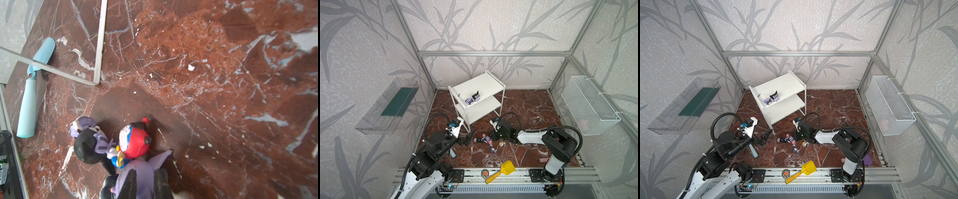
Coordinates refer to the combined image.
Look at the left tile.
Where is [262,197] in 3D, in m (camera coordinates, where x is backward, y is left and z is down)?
(-0.098, -0.065, 0.058)

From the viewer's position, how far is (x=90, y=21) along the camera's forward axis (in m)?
0.226

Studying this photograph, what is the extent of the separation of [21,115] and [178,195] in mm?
293

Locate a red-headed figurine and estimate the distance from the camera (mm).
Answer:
[134, 140], 116 mm

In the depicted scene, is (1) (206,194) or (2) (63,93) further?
(2) (63,93)

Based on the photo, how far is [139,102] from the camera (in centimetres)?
15.2

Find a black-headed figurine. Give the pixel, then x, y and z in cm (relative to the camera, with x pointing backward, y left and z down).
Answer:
(88, 149), at (-12.6, 6.8, 4.4)

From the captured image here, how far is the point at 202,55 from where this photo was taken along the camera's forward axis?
132 millimetres

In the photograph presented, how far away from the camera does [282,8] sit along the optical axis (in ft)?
0.369

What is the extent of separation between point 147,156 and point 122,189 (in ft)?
0.209

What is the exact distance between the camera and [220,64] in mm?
124

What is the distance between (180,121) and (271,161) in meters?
0.064

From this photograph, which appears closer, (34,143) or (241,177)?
(241,177)

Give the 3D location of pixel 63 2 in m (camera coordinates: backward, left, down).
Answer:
(-0.292, 0.221, -0.209)

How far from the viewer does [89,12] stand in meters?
0.232

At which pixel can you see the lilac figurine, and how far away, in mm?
[156,158], 123 mm

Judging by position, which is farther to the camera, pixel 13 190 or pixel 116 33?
pixel 13 190

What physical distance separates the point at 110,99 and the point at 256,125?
0.146 meters

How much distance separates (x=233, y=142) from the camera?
0.110 meters

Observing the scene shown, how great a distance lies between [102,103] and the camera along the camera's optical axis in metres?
0.177
